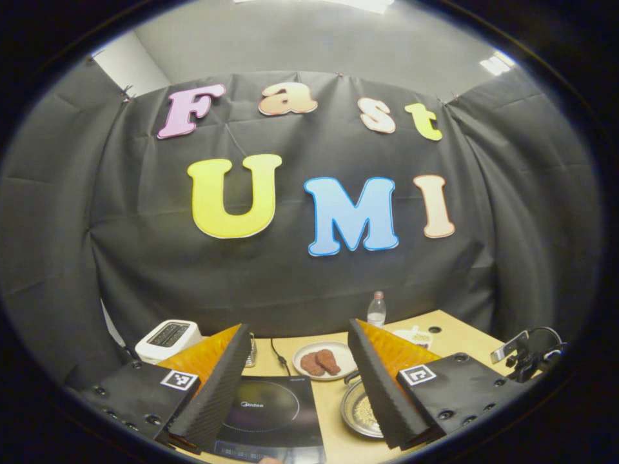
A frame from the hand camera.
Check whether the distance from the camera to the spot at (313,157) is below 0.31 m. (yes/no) No.
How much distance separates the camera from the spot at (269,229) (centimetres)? 69 cm.
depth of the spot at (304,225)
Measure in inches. 28 in.
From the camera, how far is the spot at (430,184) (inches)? 31 in.
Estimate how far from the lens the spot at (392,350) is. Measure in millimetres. 91 mm.
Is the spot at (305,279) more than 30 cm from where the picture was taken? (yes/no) Yes.
